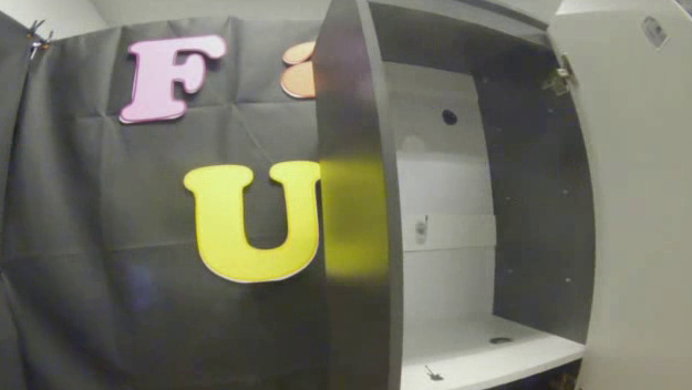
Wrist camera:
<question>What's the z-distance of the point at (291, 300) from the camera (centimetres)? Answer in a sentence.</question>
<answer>Measured from the camera, the point at (291, 300) is 80.7 cm away.</answer>
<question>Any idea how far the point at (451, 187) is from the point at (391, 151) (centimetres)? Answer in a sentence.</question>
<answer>The vector from the point at (451, 187) to the point at (391, 151) has a length of 41.6 cm.</answer>
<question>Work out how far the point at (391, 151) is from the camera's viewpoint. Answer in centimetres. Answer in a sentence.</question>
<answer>The image puts the point at (391, 151) at a depth of 38.4 cm.</answer>
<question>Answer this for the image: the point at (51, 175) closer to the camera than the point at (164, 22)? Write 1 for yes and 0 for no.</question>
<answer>1</answer>
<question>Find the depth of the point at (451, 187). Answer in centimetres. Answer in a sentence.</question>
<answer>The point at (451, 187) lies at roughly 75.8 cm from the camera.</answer>
